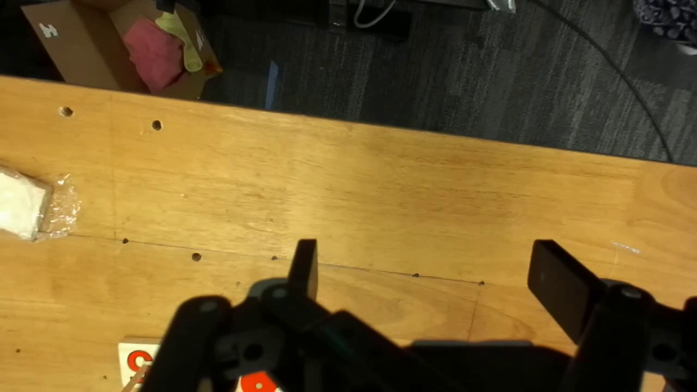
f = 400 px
Pixel (92, 132) is at a depth of 0.37 m.
Out of pixel (673, 375) and pixel (503, 78), the one further from the camera is pixel (503, 78).
Comparing how far pixel (190, 344) and pixel (29, 316) are from the camera, the farther is pixel (29, 316).
Between pixel (447, 79) and pixel (354, 208), the one that comes first in depth is pixel (354, 208).
